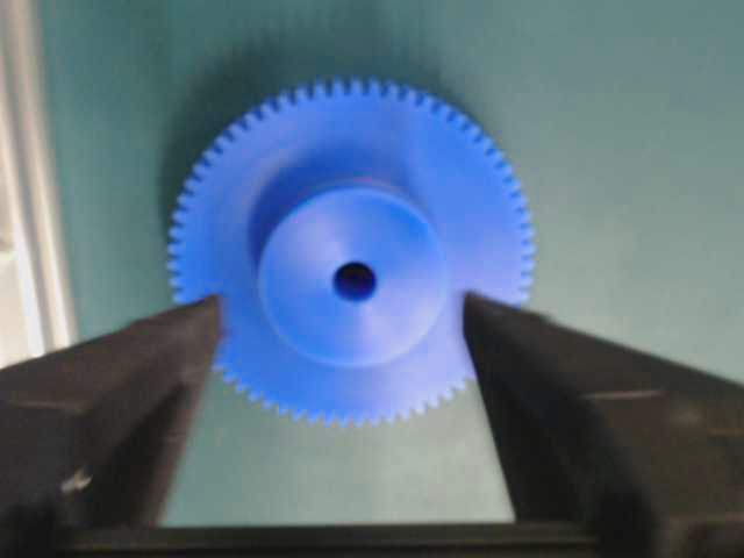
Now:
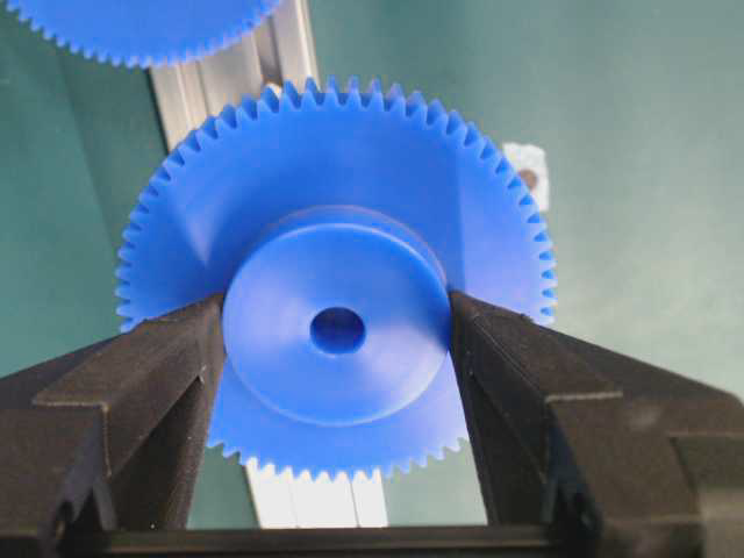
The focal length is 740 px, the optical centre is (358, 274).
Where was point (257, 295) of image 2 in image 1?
moved
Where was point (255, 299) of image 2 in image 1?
moved
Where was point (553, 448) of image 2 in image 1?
on the gripper
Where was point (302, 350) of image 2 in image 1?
moved
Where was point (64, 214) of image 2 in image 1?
out of view
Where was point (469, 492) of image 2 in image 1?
out of view
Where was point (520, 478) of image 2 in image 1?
on the gripper
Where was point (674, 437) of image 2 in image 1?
on the gripper
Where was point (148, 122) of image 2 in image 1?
out of view
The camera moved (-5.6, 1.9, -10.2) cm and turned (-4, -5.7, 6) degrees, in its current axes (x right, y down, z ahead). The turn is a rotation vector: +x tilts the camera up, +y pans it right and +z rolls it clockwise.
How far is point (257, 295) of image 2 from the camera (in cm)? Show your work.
Match in image 1: it moved, so can't triangulate
Estimated depth ≈ 15.6 cm
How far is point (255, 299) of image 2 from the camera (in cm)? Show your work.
Match in image 1: it moved, so can't triangulate
Estimated depth ≈ 15.7 cm
